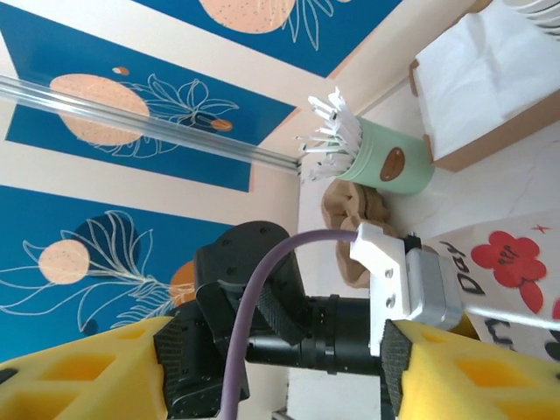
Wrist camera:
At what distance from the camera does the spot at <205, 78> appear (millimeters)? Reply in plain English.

The spot at <205, 78> lies at roughly 759 millimetres from the camera.

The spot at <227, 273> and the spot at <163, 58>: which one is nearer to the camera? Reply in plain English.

Of the spot at <163, 58> and the spot at <227, 273>, the one nearer the lens is the spot at <227, 273>.

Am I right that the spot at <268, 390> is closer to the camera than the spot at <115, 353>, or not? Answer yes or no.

No.

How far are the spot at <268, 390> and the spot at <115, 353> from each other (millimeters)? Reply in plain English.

The 3D distance between the spot at <268, 390> and the spot at <115, 353> comes to 974 millimetres.

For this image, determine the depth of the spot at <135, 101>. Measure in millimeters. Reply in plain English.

The spot at <135, 101> sits 864 millimetres from the camera.

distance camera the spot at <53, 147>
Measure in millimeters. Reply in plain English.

The distance between the lens and the spot at <53, 147> is 836 millimetres.

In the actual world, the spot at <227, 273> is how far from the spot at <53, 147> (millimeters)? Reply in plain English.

Taking depth into account, the spot at <227, 273> and the spot at <53, 147> are 830 millimetres apart.

